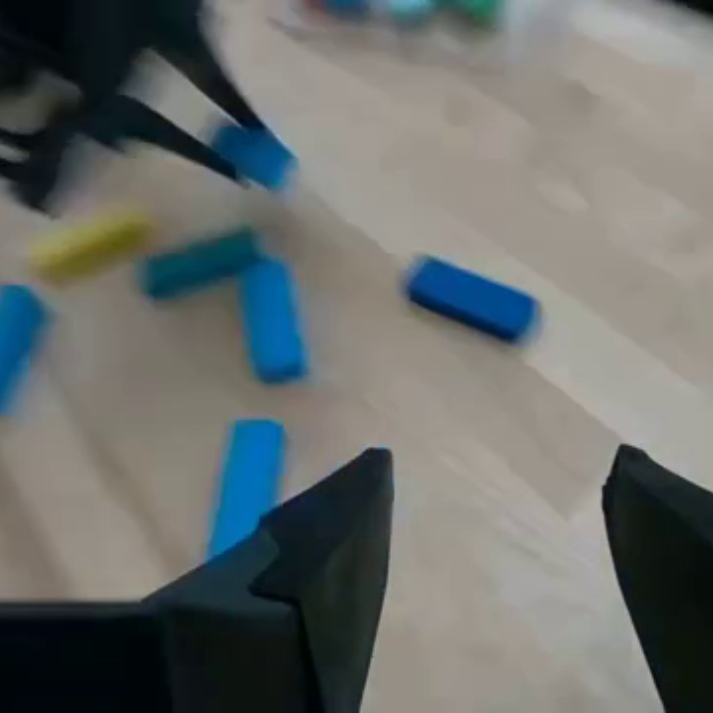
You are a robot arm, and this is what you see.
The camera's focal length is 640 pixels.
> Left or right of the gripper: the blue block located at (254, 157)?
Left
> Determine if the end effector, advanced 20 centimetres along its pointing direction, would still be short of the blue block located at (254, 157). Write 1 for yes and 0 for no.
1
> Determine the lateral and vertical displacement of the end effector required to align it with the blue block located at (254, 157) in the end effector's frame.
12.0 centimetres to the left, 3.7 centimetres up
